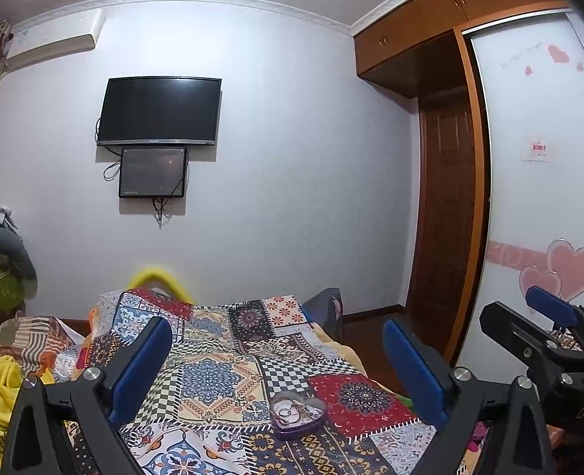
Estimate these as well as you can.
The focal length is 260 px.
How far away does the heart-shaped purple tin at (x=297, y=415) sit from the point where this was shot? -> 366 millimeters
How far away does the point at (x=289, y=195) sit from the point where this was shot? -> 1678 millimeters
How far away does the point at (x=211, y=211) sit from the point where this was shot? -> 1490 millimeters
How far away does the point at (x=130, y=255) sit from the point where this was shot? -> 1321 millimeters
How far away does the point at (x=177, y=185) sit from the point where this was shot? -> 1328 millimeters
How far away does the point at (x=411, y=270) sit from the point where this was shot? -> 2153 millimeters
